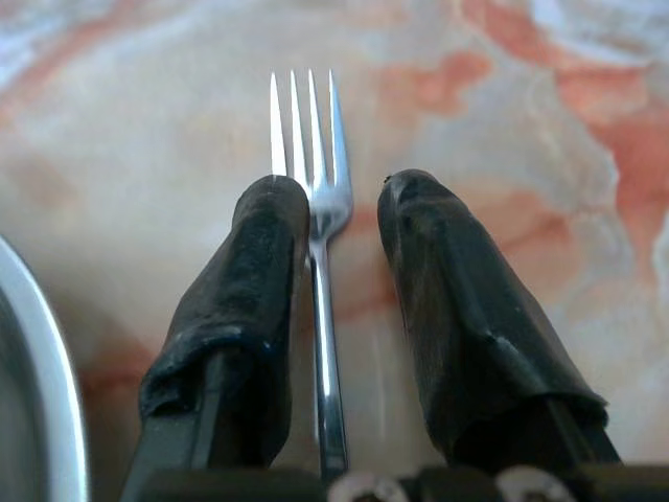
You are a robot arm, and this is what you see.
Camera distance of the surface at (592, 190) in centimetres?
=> 13.4cm
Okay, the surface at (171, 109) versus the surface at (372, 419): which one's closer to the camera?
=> the surface at (372, 419)
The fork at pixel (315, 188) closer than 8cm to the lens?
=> nope
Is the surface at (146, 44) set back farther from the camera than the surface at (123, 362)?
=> yep
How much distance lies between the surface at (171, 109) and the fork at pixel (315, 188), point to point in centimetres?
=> 6.4cm
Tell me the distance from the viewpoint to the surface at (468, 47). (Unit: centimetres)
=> 17.2cm
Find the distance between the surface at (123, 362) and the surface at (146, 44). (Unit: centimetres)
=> 12.9cm
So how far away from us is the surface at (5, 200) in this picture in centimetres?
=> 12.9cm
